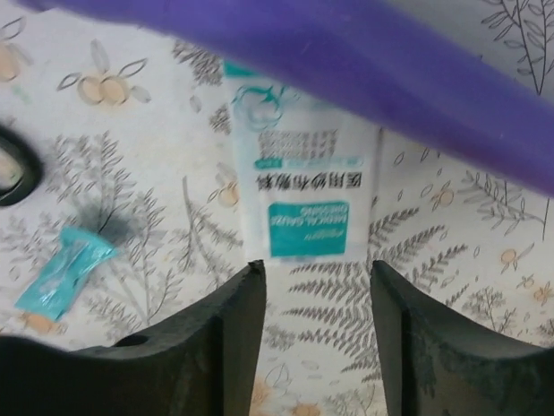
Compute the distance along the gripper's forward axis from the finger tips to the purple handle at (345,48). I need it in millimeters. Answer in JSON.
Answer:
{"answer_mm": 23}
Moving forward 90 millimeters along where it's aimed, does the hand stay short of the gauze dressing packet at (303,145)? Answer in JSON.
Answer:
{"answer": false}
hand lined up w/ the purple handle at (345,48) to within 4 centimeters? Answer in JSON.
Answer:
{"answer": false}
